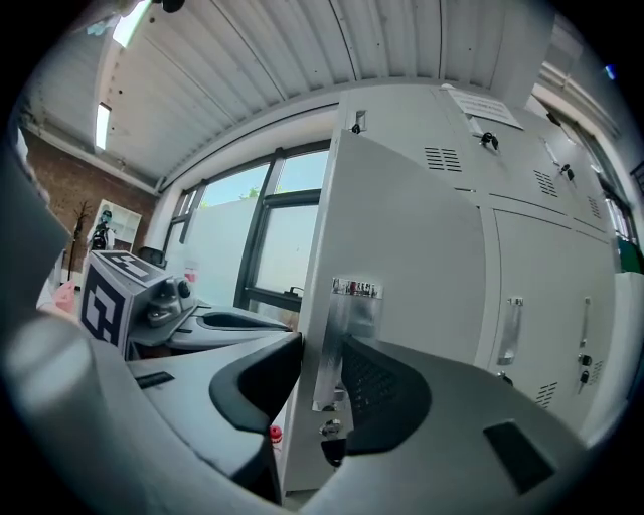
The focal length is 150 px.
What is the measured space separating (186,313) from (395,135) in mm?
452

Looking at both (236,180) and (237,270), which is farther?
(236,180)

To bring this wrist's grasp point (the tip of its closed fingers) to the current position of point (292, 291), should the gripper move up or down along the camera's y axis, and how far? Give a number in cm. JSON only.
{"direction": "down", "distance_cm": 19.4}

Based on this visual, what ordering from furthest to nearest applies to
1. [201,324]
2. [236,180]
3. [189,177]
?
[189,177] → [236,180] → [201,324]

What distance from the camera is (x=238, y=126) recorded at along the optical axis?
1.252 m

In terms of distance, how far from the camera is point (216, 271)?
1384 millimetres

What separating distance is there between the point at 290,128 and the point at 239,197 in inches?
36.75

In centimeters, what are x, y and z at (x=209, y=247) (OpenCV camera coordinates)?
(-131.3, -10.7, 153.2)

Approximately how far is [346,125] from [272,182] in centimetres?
125.6

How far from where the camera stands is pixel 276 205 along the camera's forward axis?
127.7 cm

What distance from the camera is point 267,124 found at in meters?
1.201

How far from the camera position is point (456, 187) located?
19.7 centimetres

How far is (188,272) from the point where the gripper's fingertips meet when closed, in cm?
121.3

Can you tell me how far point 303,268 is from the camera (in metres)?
1.073

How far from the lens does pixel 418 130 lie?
0.792 feet

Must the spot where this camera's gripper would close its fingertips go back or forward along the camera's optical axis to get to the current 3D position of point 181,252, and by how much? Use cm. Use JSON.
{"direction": "forward", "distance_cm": 73.3}

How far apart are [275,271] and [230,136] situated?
5.481ft

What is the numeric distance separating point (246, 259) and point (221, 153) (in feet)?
4.879

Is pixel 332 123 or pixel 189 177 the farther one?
pixel 189 177

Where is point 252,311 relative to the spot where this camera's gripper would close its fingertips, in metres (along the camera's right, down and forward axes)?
(-0.609, 0.422, 1.112)

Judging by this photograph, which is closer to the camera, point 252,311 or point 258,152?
point 252,311

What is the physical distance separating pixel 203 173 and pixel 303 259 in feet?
7.632

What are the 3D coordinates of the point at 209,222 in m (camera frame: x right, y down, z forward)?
(-1.451, -0.443, 1.670)

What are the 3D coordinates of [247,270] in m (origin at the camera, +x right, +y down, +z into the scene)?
(-0.633, 0.109, 1.196)

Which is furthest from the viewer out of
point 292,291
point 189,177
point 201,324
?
point 189,177

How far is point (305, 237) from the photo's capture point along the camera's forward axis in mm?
1116

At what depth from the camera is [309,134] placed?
1.227 meters
